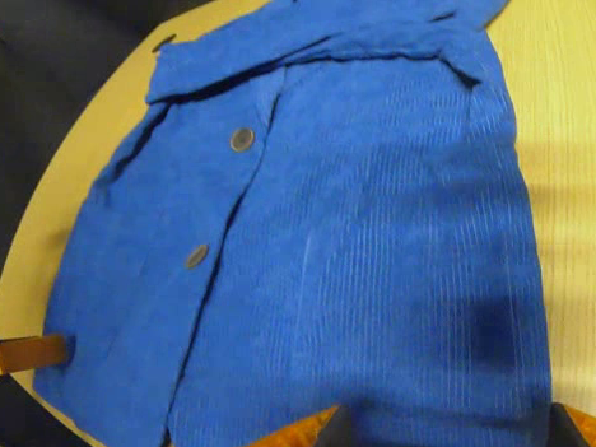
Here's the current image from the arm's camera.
[INFO] the spot at (369, 17) range from camera (mm): 360
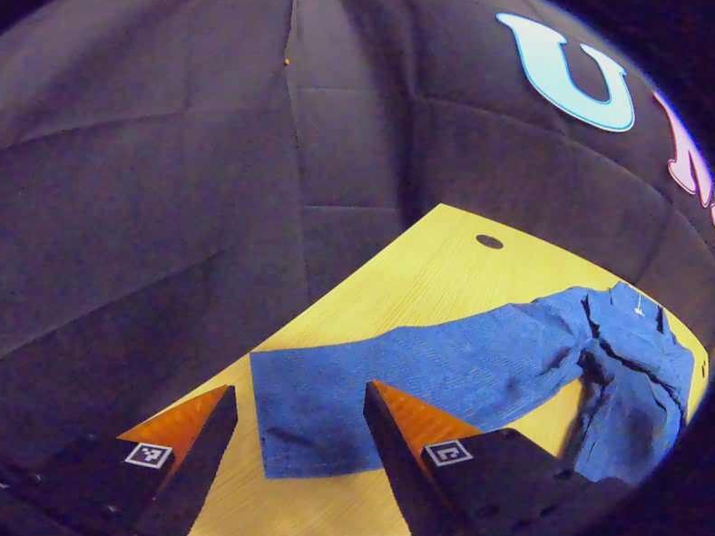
[INFO] the spot at (259, 207) range from camera (mm): 611
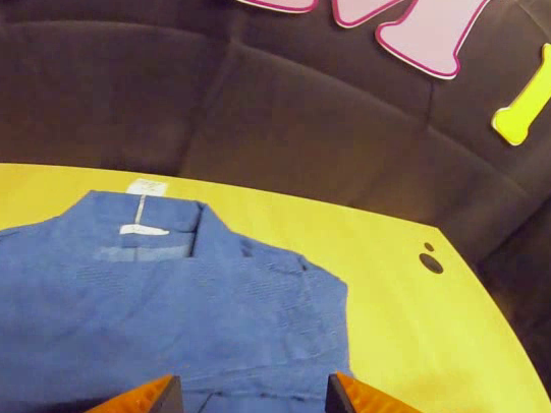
[INFO] the spot at (161, 398) range from camera (mm): 100
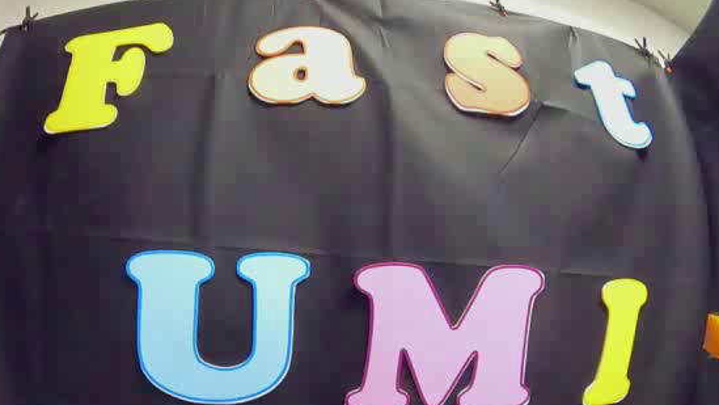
[INFO] the spot at (580, 374) range from camera (mm): 733
